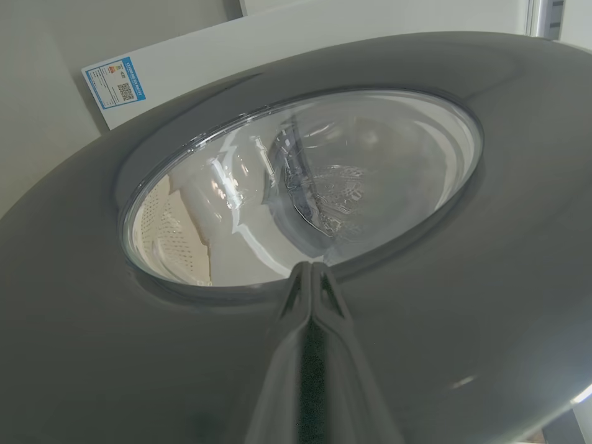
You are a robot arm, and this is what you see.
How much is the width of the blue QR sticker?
The blue QR sticker is roughly 7.0 centimeters across.
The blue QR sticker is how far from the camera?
The distance between the lens and the blue QR sticker is 50.9 centimeters.
